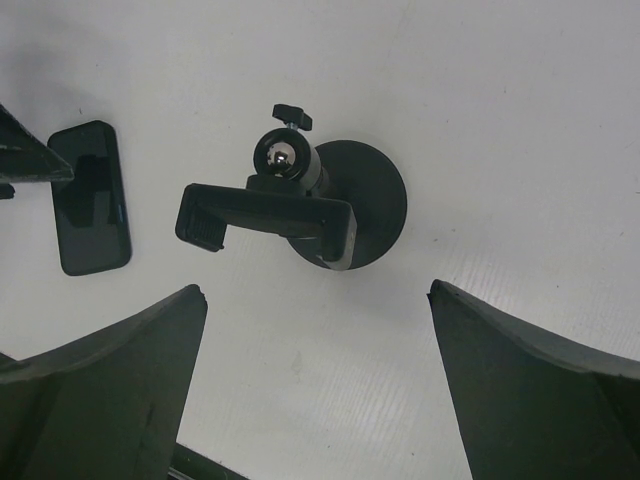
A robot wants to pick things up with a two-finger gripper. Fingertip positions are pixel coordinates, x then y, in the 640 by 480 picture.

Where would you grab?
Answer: [[267, 256], [299, 114]]

